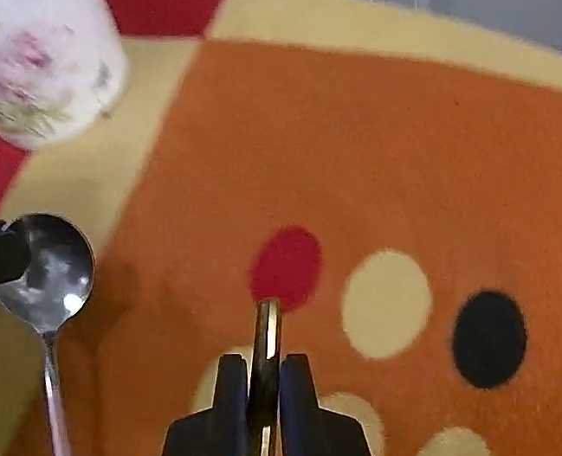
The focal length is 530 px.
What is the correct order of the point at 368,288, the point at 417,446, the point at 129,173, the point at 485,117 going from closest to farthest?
the point at 417,446, the point at 368,288, the point at 485,117, the point at 129,173

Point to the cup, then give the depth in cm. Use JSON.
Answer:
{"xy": [11, 56], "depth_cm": 21.4}

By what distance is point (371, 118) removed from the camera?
0.754ft

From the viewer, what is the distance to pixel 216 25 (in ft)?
0.958

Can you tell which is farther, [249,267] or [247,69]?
[247,69]

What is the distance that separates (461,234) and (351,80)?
0.312ft

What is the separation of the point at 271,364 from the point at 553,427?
4.09 inches

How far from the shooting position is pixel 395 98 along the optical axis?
232 millimetres

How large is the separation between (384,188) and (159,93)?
13.5 centimetres

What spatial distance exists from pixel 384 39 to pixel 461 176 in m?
0.091

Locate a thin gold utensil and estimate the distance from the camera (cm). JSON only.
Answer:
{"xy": [268, 326], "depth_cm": 12.3}

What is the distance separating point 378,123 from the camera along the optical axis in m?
0.228

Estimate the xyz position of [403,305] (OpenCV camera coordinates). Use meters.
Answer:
(0.044, 0.027, 0.185)

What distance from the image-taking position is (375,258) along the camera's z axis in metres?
0.196

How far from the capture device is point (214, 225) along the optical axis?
22.2 centimetres

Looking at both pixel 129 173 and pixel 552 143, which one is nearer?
pixel 552 143

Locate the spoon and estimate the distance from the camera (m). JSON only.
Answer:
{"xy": [50, 268], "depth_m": 0.181}

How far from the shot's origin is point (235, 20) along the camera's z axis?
290mm

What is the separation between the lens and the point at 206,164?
0.239 m

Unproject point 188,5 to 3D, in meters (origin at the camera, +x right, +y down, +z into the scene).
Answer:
(-0.057, -0.140, 0.311)
